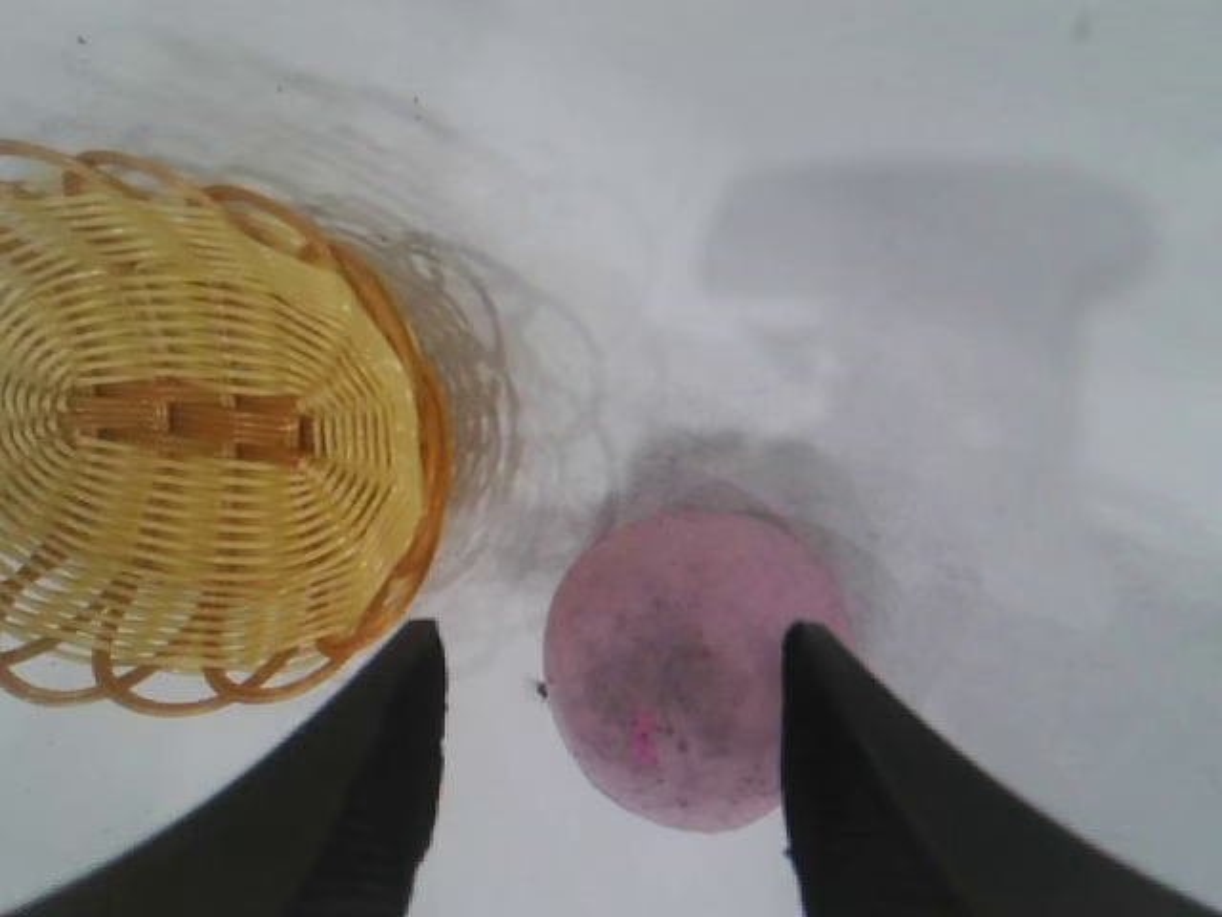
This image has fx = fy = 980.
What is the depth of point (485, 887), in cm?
24.5
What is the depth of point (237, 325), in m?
0.23
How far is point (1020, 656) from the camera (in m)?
0.20
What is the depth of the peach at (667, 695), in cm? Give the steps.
Actual size ~ 6.2 cm
Opposite edges: (622, 804), (745, 512)
Size in the image = sqrt((745 - 622)**2 + (804 - 512)**2) = 317 px
Depth = focal length * actual size / size in the image = 980 * 6.2 / 317 = 19.2 cm
